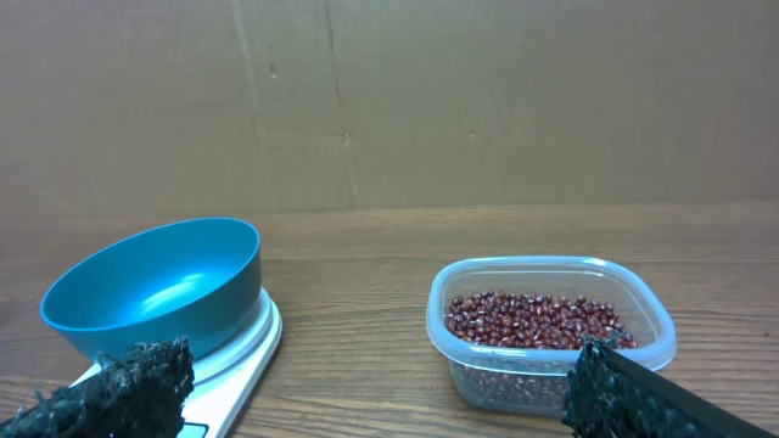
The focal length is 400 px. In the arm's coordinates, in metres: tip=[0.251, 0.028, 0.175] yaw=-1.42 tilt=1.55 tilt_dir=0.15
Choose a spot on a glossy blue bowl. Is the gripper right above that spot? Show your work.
Glossy blue bowl: pixel (155, 287)
Spot straight below the gripper: below the picture
Offset right in the picture ≈ -0.245 m
Offset up in the picture ≈ 0.251 m
Picture right, in the arm's axes = (cos(yaw), sin(yaw)) = (cos(-1.42), sin(-1.42)) = (0.150, -0.989)
Picture up, in the arm's axes = (-sin(yaw), cos(yaw)) = (0.989, 0.150)
Move = offset right × picture right + offset up × picture up = -0.245 × (0.150, -0.989) + 0.251 × (0.989, 0.150) = (0.211, 0.280) m
Goal = tip + move = (0.251, 0.028) + (0.211, 0.280) = (0.462, 0.308) m
Length of the move = √(0.211² + 0.280²) = 0.351 m
Lined up (within 0.02 m)? 0.351 ≥ 0.02, so no
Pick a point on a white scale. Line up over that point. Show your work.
White scale: pixel (239, 359)
Spot straight below the gripper: below the picture
Offset right in the picture ≈ -0.139 m
Offset up in the picture ≈ 0.172 m
Picture right, in the arm's axes = (cos(yaw), sin(yaw)) = (cos(-1.42), sin(-1.42)) = (0.150, -0.989)
Picture up, in the arm's axes = (-sin(yaw), cos(yaw)) = (0.989, 0.150)
Move = offset right × picture right + offset up × picture up = -0.139 × (0.150, -0.989) + 0.172 × (0.989, 0.150) = (0.149, 0.163) m
Goal = tip + move = (0.251, 0.028) + (0.149, 0.163) = (0.400, 0.191) m
Length of the move = √(0.149² + 0.163²) = 0.221 m
Lined up before moving (within 0.02 m)? 0.221 ≥ 0.02, so no
